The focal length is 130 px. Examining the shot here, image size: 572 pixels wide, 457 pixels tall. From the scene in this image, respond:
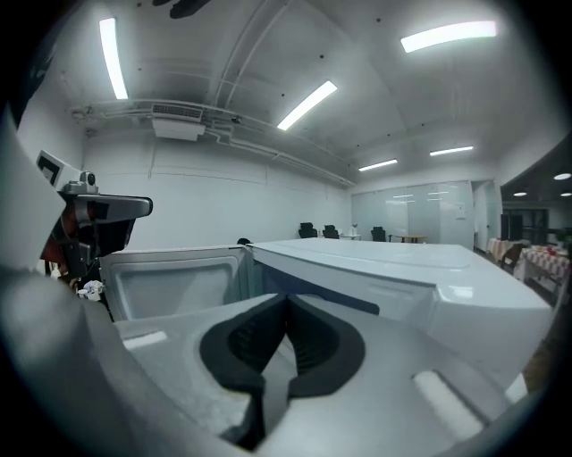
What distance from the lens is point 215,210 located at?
2714 mm

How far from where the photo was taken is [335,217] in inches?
198.38

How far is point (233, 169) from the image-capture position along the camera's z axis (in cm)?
290.7

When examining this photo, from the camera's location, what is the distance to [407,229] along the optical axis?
3.669 metres

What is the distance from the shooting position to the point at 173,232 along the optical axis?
222.4cm

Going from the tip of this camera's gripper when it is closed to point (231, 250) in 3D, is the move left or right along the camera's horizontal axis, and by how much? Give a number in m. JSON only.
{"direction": "left", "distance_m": 0.127}

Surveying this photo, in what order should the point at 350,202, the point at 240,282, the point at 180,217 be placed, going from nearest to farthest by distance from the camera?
the point at 240,282 → the point at 180,217 → the point at 350,202

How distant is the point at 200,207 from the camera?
2527mm

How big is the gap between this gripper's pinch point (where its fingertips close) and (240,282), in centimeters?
26.4

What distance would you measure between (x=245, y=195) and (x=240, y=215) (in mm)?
508

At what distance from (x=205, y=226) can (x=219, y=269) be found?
2.782 meters

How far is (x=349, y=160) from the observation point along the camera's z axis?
15.637 ft

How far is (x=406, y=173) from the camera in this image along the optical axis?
359.1cm

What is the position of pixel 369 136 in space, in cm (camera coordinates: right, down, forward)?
(250.1, -280.0, 324.8)

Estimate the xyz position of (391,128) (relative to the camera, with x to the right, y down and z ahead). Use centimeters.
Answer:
(288.7, -278.9, 266.8)

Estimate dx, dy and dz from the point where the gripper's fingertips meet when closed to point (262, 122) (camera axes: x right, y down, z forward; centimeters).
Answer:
(-45.7, -202.4, 201.3)

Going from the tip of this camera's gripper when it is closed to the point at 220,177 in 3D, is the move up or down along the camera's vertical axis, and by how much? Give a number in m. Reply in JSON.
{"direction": "up", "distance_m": 1.198}

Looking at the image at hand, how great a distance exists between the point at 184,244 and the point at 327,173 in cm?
437.3

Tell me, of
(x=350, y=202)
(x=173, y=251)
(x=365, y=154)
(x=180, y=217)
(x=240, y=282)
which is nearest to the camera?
(x=173, y=251)

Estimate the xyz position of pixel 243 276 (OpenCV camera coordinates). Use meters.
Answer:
(-0.114, 0.126, 0.332)

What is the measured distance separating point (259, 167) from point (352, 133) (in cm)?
291.7

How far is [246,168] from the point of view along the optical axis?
3.081m

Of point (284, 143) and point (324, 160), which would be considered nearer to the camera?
point (284, 143)

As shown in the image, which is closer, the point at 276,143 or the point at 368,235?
the point at 276,143

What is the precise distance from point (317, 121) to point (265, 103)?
142.7 cm

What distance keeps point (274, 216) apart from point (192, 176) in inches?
85.42
